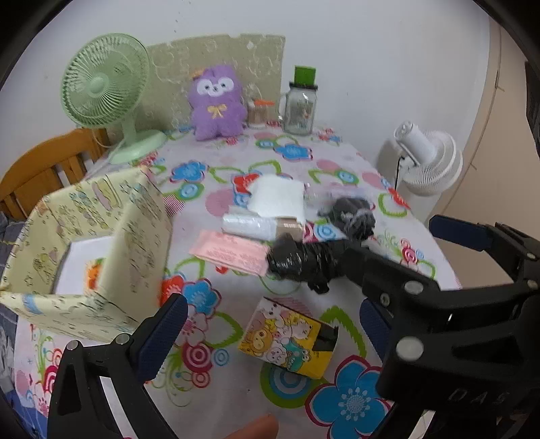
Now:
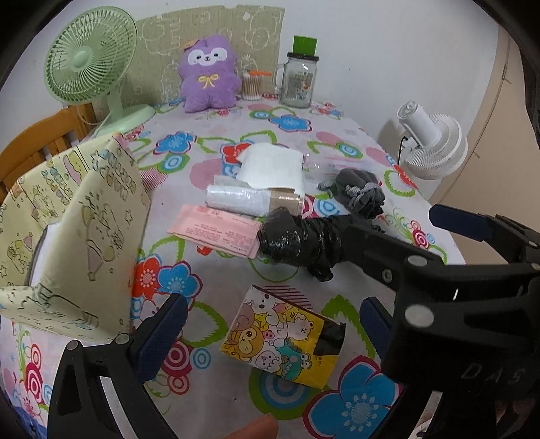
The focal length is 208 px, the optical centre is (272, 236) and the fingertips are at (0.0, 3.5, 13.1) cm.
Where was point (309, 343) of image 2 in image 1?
[309, 341]
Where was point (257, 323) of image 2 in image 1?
[267, 326]
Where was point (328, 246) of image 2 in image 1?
[324, 265]
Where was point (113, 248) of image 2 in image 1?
[147, 267]
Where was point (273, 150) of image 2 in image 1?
[278, 182]
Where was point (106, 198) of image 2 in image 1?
[142, 225]
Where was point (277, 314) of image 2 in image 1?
[283, 319]
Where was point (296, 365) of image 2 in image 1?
[299, 359]
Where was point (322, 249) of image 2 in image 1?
[319, 268]
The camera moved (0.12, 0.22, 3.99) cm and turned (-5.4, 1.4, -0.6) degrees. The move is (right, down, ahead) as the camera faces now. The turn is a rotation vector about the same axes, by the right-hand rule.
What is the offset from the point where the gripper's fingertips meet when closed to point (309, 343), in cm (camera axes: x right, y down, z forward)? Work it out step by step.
Same point in image 1: (309, 341)
Lens distortion: too large to triangulate
Depth by eye ≈ 12.1 cm
Right of the camera ≈ 2.4 cm
Down from the camera ≈ 7.0 cm
Offset = (right, down, depth) − fingertips = (2.4, 7.0, 12.1) − (0.0, 3.5, 13.1) = (2.4, 3.5, -1.0) cm
Between the fingers? no
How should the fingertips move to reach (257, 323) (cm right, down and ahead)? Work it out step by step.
Same point in image 1: (267, 326)
Lens distortion: small
Corrected for the turn = (267, 326) rotated by (5.4, -1.4, 0.6) degrees = (261, 304)
Shift in y = 304 − 323 = -19 px
Pixels from centre = 304 − 236 = 68 px
Depth = (focal length × move down − pixels from centre × move ahead) ÷ shift = (208 × 0.22 − 68 × 3.99) ÷ (-19) = (45.76 − 271.32) ÷ (-19) = -225.56 ÷ (-19) = 11.9 cm
Right of the camera ≈ -0.9 cm
Down from the camera ≈ 5.3 cm
Offset = (right, down, depth) − fingertips = (-0.9, 5.3, 11.9) − (0.0, 3.5, 13.1) = (-0.9, 1.8, -1.2) cm
Between the fingers? maybe
